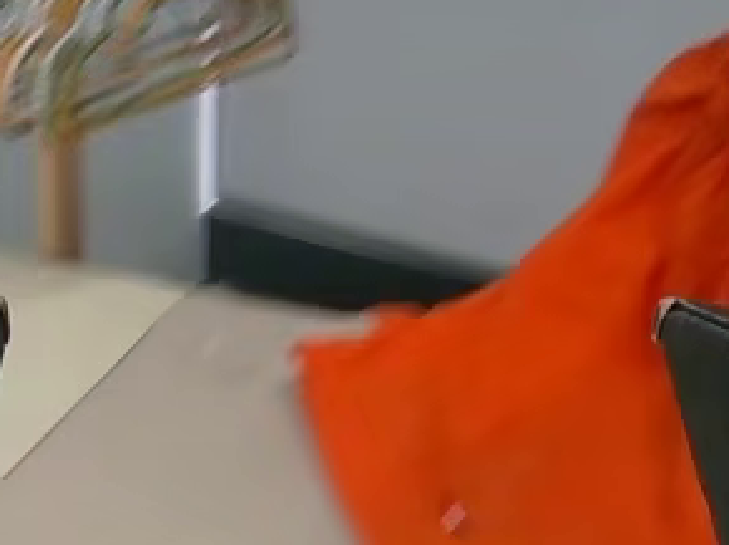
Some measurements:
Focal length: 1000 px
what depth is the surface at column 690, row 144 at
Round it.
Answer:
Approximately 18 inches.
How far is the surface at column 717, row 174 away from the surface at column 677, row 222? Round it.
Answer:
They're about 1 inch apart.
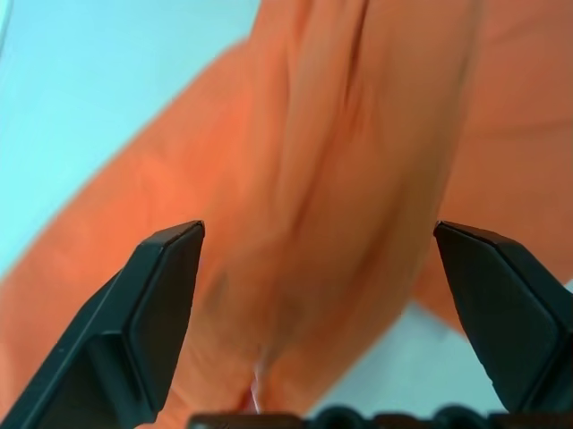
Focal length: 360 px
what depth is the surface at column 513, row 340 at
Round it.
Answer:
Approximately 3 inches.
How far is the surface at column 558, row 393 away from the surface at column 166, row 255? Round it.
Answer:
They're about 3 inches apart.
